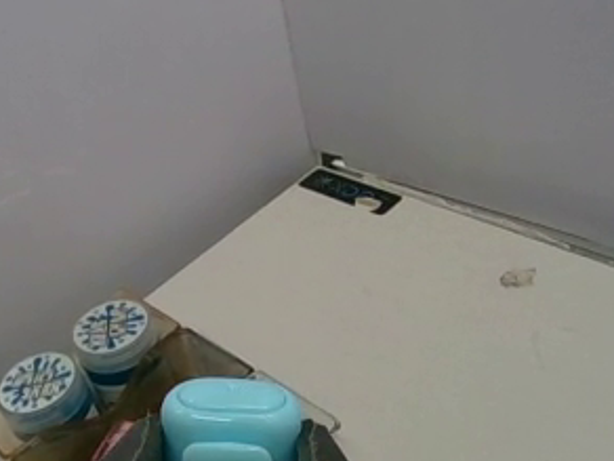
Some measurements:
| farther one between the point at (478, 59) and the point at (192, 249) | The point at (192, 249). |
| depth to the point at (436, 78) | 29.7 inches. |
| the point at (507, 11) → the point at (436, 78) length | 3.9 inches. |
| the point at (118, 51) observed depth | 27.9 inches. |
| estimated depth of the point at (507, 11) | 26.5 inches. |
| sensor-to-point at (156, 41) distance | 28.9 inches. |
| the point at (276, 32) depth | 32.8 inches. |
